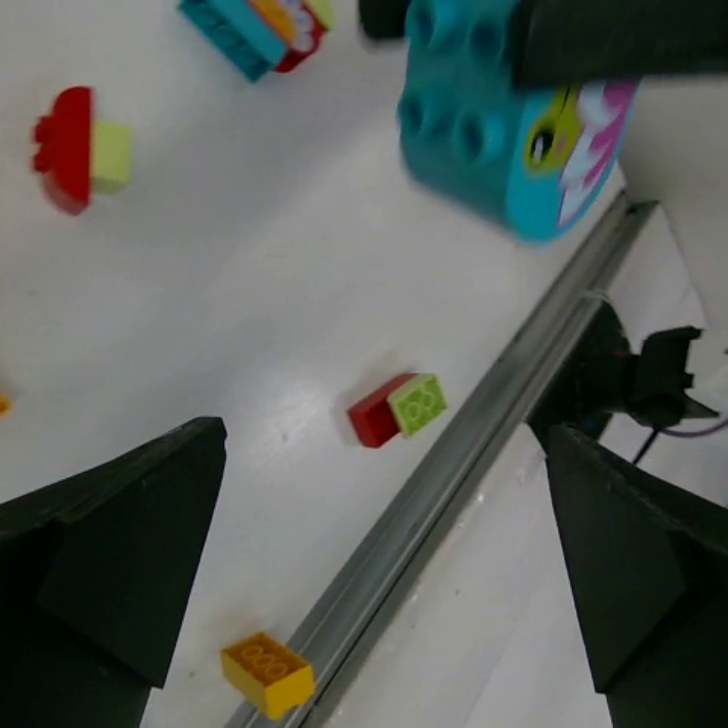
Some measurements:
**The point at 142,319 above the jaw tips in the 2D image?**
yes

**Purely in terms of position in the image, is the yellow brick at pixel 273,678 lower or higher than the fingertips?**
lower

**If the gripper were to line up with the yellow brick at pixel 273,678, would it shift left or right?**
left

